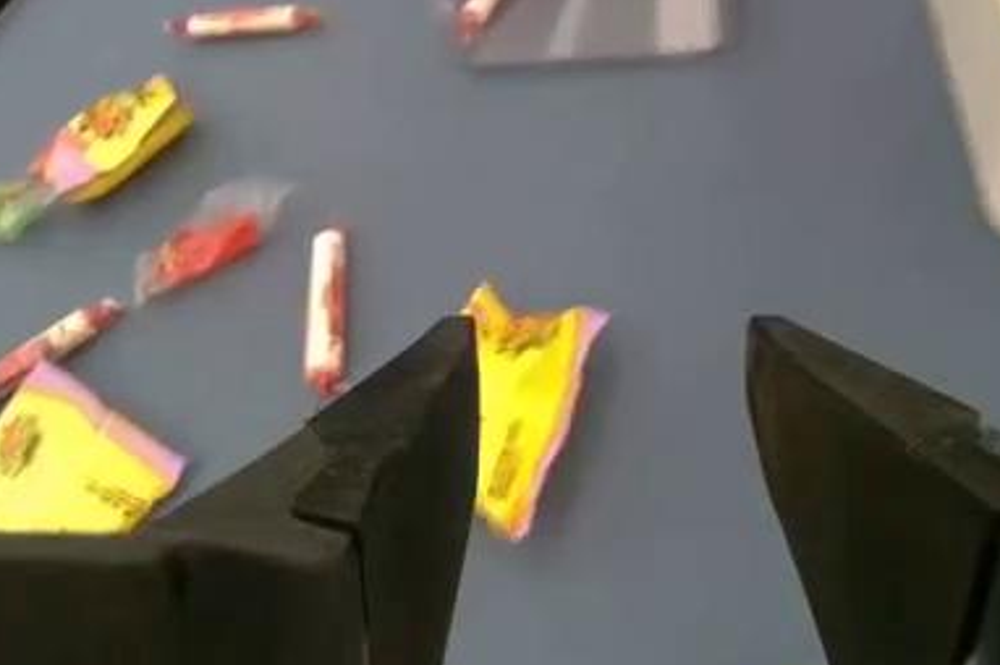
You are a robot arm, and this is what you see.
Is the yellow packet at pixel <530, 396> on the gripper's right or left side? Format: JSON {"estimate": "left"}
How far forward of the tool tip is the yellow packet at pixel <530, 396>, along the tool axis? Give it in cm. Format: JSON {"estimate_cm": 13.1}
